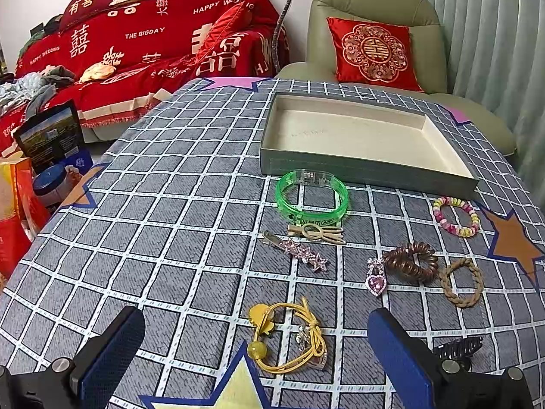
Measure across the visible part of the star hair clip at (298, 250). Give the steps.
Real span ≈ 6.5 cm
Edges: (264, 231), (326, 266)
Span in pixels = √((326 − 264)² + (266 − 231)²) = 71 px
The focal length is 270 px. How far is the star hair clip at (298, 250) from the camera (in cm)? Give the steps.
Depth = focal length × real span ÷ span in pixels = 270 × 6.5 ÷ 71 = 24.7 cm
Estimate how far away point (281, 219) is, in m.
0.260
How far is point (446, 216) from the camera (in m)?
0.256
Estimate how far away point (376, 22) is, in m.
0.884
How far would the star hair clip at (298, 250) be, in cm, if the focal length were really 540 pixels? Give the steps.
Depth = focal length × real span ÷ span in pixels = 540 × 6.5 ÷ 71 = 49.4 cm
